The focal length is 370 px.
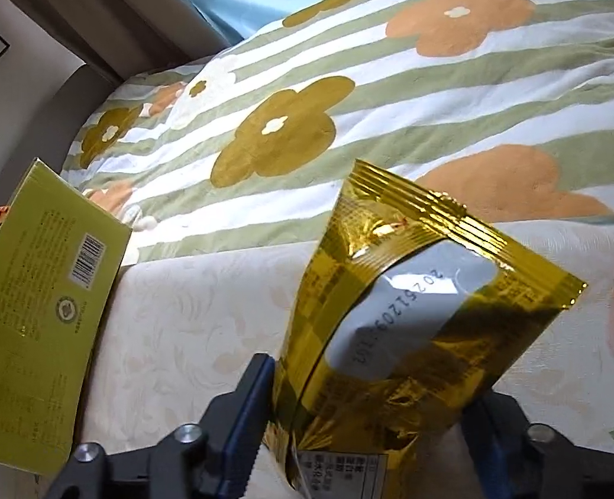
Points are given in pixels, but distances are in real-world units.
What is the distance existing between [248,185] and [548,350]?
0.524m

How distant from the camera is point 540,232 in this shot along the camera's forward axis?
4.70 inches

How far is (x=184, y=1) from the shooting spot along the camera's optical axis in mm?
1102

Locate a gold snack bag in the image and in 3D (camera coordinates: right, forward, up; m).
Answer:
[396,335], at (0.018, 0.073, -0.018)

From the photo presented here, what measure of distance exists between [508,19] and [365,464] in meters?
0.654

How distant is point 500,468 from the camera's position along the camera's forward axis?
6.2 cm

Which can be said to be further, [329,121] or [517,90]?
[329,121]

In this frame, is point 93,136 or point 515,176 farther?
point 93,136

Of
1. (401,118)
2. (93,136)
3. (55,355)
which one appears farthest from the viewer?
(93,136)

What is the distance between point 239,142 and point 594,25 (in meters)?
0.656

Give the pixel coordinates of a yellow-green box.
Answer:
(35, 335)

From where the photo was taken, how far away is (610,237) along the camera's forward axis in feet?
0.326

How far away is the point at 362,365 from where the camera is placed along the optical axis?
3.01 inches

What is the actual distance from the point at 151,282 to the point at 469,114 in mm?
406

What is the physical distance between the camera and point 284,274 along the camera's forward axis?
18.2 centimetres

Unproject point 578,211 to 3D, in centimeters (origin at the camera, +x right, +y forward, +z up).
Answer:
(20.4, 21.9, 3.3)

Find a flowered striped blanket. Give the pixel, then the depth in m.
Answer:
(420, 91), 0.478 m

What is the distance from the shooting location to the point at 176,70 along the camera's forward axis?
125.8 cm

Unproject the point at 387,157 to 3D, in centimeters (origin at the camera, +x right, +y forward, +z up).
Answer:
(9.9, 44.5, 11.8)

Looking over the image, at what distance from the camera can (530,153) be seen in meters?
0.280
